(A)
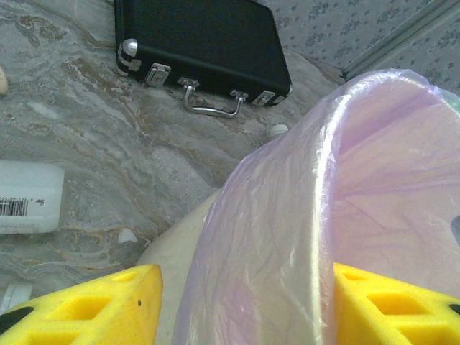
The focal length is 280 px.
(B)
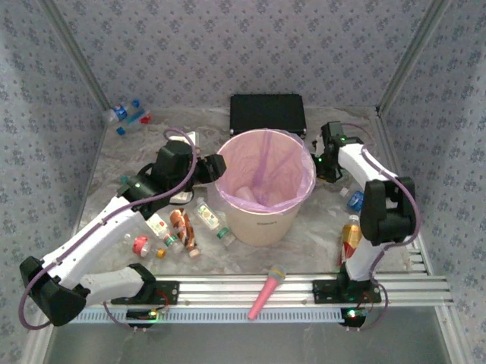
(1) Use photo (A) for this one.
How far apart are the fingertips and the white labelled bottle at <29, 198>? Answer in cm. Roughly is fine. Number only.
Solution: 23
